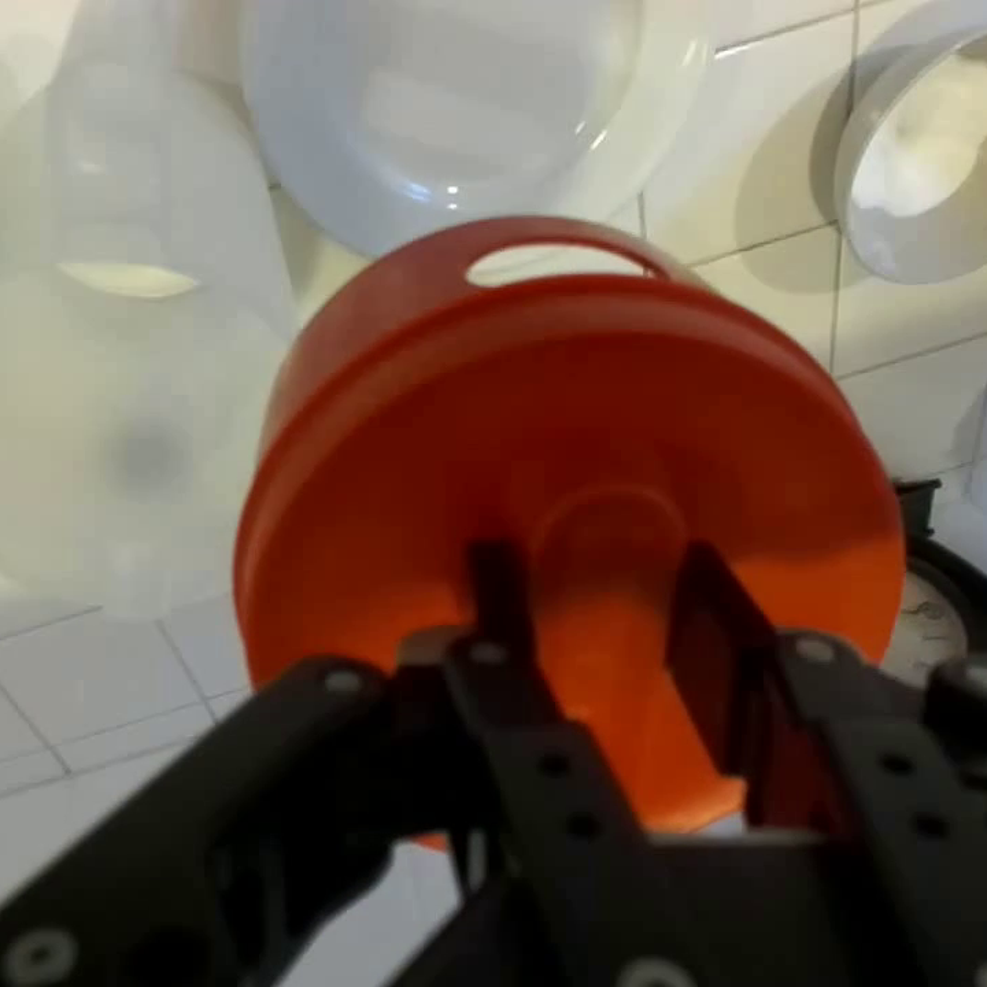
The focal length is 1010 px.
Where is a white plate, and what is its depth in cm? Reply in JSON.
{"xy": [451, 111], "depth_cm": 46.4}
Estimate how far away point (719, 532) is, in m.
0.168
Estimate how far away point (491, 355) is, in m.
0.150
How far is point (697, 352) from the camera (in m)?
0.154
